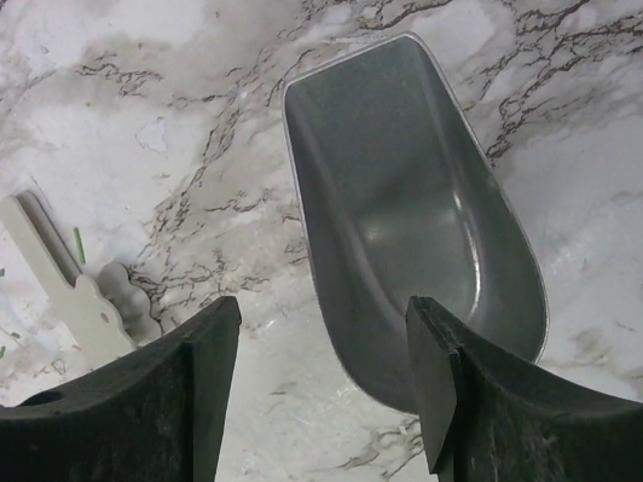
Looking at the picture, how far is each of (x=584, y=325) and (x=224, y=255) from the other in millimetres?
164

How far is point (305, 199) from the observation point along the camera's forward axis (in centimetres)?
18.2

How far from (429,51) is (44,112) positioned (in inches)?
7.19

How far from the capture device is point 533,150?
19.0cm

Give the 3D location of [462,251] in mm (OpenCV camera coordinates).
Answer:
(60, 5, 198)

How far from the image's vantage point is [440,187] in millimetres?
193

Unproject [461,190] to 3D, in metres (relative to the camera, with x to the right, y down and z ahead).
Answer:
(0.057, -0.021, 0.191)

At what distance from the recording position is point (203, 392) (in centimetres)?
11.1

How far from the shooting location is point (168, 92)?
21.8 cm

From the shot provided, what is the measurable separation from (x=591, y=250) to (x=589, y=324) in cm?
3.2

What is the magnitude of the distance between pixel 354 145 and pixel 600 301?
0.123 m

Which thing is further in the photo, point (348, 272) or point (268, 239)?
point (268, 239)

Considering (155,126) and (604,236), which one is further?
(155,126)

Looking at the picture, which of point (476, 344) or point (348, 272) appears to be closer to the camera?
point (476, 344)

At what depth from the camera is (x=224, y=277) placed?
0.753ft

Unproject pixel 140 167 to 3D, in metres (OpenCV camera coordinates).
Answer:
(-0.085, -0.035, 0.228)

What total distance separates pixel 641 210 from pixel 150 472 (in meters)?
0.197

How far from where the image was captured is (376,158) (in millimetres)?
189

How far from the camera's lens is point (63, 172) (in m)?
0.237

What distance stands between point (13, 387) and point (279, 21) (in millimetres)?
241

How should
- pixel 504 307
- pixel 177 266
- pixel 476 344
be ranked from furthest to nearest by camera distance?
1. pixel 177 266
2. pixel 504 307
3. pixel 476 344

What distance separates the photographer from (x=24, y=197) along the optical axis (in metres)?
0.244

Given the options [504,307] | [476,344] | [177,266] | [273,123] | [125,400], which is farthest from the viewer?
[177,266]
